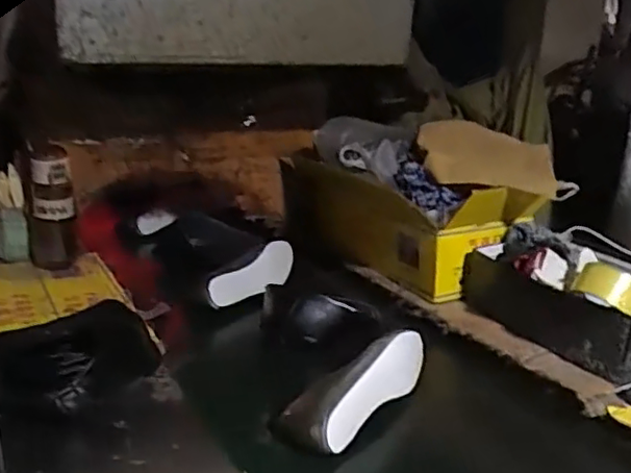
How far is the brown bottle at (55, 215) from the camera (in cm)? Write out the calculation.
Edge pixels: (50, 144), (53, 270)
True size ≈ 22.3 cm
Size in the image = sqrt((53 - 50)^2 + (270 - 144)^2) = 126 px
Focal length ≈ 650 px
Distance = focal length * true size / size in the image = 650 * 22.3 / 126 = 115.0 cm
